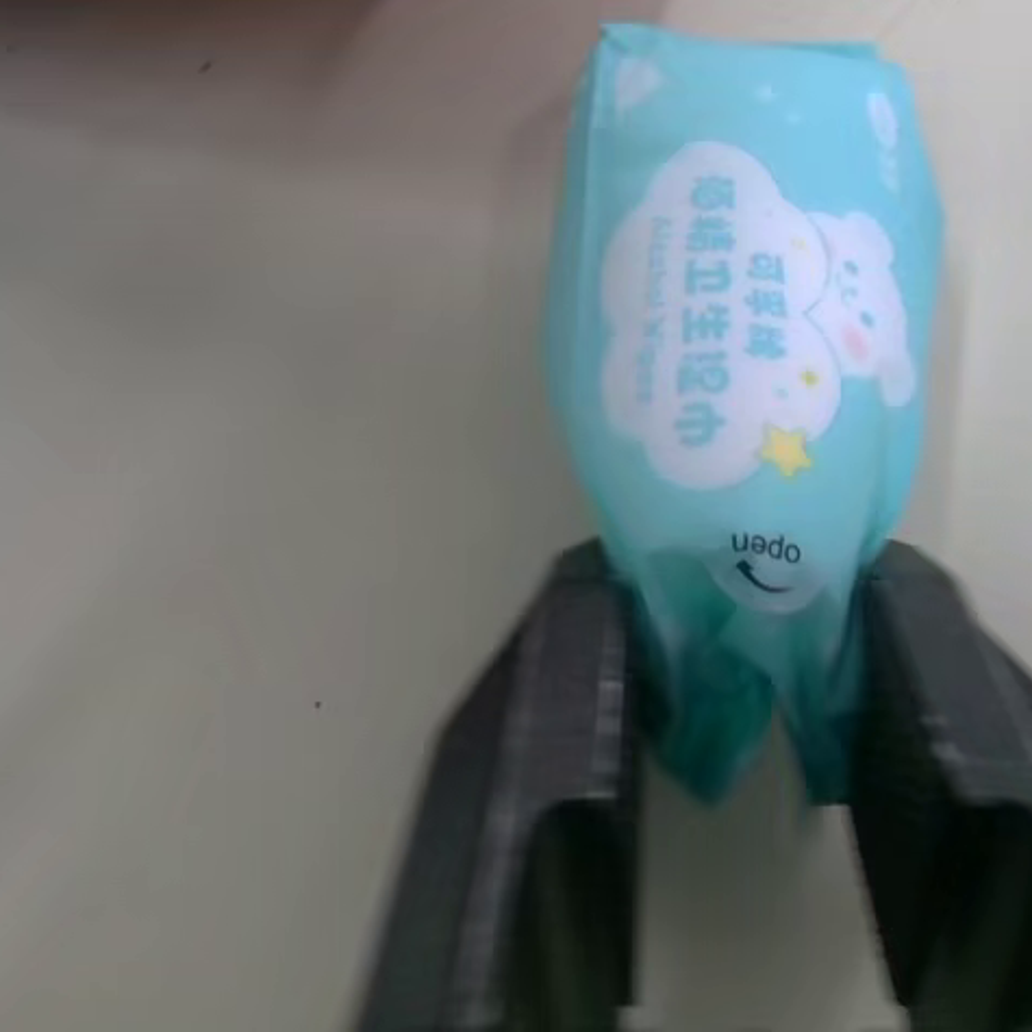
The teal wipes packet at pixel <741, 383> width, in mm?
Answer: ~39 mm
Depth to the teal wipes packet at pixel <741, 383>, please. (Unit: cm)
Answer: ~8.1 cm
